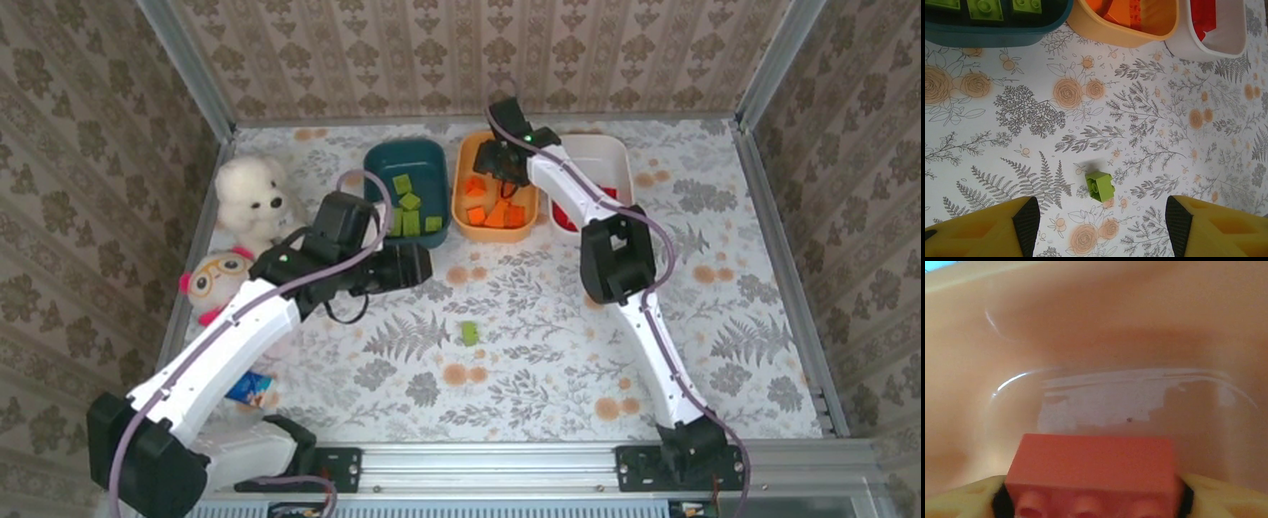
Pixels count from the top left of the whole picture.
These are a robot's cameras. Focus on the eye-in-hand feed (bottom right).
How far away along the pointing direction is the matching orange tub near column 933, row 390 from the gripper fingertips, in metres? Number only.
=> 0.019
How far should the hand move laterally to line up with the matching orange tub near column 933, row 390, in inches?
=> 2.3 left
